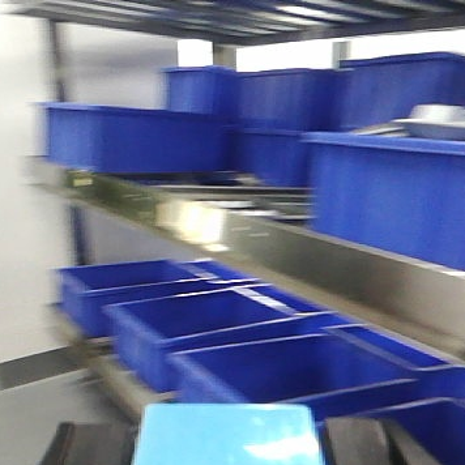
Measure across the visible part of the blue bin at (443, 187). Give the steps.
Real size ≈ 15.2 cm
Opposite edges: (439, 263), (446, 142)
Size in the image = sqrt((446 - 439)^2 + (263 - 142)^2) = 121 px
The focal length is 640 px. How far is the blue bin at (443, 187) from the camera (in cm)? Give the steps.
Depth = focal length * real size / size in the image = 640 * 15.2 / 121 = 80.4 cm
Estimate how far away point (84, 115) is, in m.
1.657
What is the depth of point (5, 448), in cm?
203.5
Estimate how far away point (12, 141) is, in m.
2.187
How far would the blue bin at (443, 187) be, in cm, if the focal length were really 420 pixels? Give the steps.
Depth = focal length * real size / size in the image = 420 * 15.2 / 121 = 52.8 cm
